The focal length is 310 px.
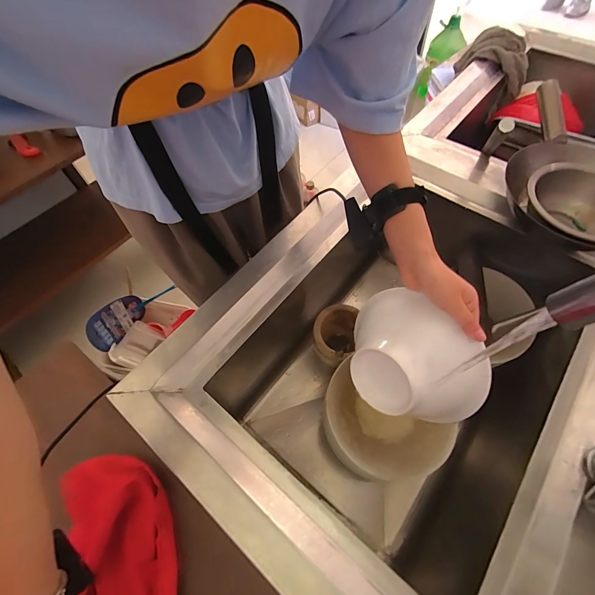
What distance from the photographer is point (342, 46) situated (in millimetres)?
283

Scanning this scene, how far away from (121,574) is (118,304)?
0.73 m

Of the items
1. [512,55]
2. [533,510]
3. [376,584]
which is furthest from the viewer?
[512,55]

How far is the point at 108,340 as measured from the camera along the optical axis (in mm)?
960

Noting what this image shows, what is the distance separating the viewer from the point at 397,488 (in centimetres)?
56.1

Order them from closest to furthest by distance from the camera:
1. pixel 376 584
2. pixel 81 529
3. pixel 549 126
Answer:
pixel 376 584
pixel 81 529
pixel 549 126

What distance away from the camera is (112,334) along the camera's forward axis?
967 mm

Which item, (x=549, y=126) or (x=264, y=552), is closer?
(x=264, y=552)

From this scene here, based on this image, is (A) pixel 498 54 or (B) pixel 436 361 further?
(A) pixel 498 54

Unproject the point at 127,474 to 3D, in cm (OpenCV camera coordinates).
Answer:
(-23.1, 24.1, 41.9)

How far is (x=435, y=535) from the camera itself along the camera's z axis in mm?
603

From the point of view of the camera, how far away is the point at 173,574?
0.37 metres

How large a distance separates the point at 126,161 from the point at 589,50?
1.16 meters

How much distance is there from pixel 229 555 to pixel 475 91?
3.437 feet

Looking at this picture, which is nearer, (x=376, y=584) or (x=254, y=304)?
(x=376, y=584)

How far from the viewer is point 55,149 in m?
0.92

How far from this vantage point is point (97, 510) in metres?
0.40

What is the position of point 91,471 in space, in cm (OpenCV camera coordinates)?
(-27.7, 23.4, 41.4)

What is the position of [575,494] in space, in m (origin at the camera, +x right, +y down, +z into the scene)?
(0.304, 0.216, 0.338)

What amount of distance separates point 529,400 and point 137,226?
75.8 cm

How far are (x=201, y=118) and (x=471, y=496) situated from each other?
30.81 inches

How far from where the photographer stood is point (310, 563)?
0.31 meters

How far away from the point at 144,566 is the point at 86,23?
521mm
